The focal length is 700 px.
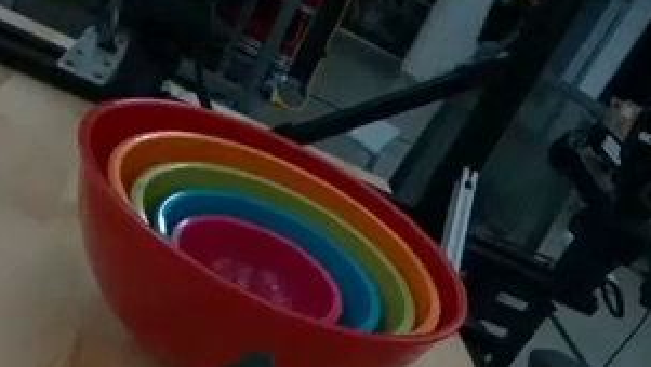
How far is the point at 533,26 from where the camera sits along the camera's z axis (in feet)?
2.489

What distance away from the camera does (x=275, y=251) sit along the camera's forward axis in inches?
19.32

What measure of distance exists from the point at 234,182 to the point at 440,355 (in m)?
0.238

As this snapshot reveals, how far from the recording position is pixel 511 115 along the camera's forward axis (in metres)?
0.784

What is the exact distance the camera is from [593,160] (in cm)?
88.5

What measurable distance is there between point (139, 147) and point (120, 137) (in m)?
0.014

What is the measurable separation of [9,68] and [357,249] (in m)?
0.431

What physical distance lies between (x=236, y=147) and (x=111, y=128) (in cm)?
9.9

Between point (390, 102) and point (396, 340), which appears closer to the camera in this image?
point (396, 340)

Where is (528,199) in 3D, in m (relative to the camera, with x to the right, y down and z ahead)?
(0.520, 0.043, 1.779)

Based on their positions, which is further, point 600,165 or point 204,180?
point 600,165

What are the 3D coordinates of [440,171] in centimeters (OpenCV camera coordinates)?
(13.2, -1.2, 80.9)

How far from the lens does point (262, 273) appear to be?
483 millimetres

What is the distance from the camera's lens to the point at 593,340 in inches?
121.31

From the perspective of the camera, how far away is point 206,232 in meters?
0.477

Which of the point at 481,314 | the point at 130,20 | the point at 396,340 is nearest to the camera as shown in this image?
the point at 396,340

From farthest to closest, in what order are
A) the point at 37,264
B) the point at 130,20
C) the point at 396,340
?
the point at 130,20, the point at 37,264, the point at 396,340

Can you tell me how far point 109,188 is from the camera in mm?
356

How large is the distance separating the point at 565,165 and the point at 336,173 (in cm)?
48.0

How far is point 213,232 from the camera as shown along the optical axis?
18.92 inches

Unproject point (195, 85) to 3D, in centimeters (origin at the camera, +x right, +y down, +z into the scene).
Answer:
(-13.9, -10.4, 77.7)

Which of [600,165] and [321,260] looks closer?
[321,260]

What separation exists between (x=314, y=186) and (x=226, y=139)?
74 mm
